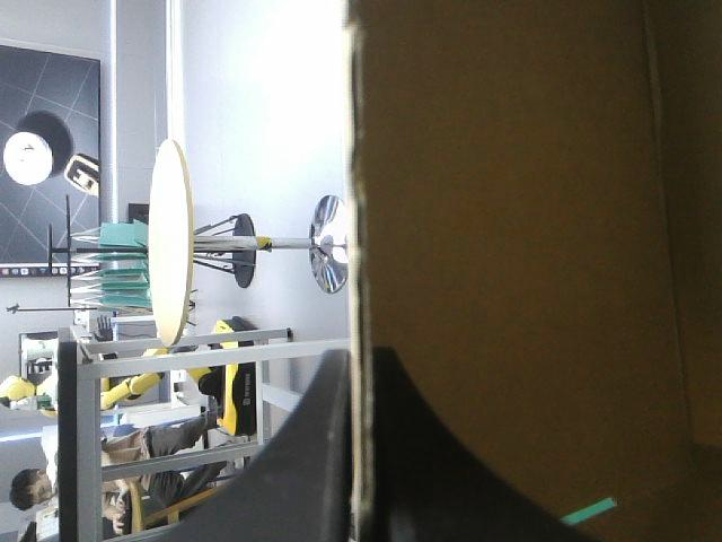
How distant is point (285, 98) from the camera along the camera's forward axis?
3.015m

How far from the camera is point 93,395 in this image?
1.599 meters

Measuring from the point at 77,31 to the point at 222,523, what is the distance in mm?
5978

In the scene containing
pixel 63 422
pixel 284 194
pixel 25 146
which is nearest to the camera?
pixel 63 422

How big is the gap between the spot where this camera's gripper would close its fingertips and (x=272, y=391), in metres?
2.799

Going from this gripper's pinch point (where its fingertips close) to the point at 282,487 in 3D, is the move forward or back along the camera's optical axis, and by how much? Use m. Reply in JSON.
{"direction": "back", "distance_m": 0.051}

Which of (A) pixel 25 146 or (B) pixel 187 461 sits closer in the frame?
(B) pixel 187 461

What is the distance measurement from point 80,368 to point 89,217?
3.824 meters

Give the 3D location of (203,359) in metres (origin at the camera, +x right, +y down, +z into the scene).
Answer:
(-0.498, 0.381, 1.827)

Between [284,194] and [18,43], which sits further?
[18,43]

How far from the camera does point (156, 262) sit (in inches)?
90.25

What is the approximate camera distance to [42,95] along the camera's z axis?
16.248 feet

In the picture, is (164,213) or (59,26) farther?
(59,26)

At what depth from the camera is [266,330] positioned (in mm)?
3095

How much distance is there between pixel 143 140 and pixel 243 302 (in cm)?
252.5

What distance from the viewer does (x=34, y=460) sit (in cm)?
443.4

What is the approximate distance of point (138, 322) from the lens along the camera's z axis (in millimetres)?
3607

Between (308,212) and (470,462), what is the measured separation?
267.3cm

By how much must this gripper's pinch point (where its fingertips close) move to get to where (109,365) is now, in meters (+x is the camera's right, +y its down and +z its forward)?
(-0.713, 0.322, 1.505)

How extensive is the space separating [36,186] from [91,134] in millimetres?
660

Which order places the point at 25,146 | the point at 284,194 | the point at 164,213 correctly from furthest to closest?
the point at 25,146 → the point at 284,194 → the point at 164,213

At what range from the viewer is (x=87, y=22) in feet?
16.926

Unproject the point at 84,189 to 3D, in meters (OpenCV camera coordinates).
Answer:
(-2.425, -0.482, 5.016)

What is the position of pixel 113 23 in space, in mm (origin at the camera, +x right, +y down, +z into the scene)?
(-2259, -2050, 5247)

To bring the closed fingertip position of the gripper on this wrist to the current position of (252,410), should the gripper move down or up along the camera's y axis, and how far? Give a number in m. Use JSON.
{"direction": "down", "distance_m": 0.902}

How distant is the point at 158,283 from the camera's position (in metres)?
2.247

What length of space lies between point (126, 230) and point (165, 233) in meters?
1.435
